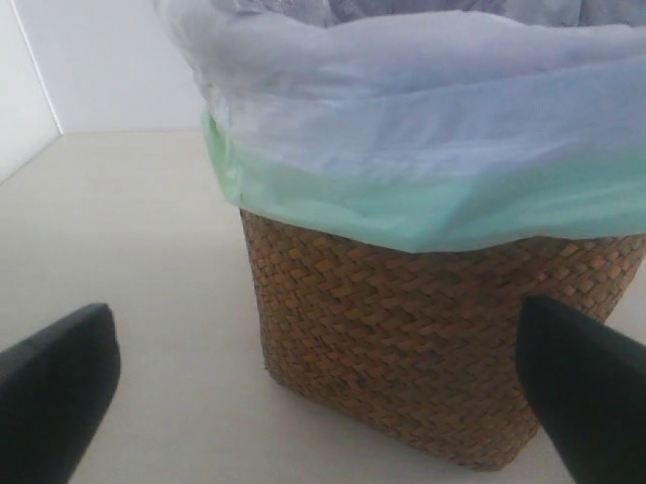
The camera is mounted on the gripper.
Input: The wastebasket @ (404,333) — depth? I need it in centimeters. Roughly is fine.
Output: 21 centimetres
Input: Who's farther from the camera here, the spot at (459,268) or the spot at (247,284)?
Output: the spot at (247,284)
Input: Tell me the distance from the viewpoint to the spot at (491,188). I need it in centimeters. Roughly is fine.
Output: 14 centimetres
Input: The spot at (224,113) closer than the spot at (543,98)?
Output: no
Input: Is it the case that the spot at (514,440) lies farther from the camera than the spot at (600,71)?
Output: yes
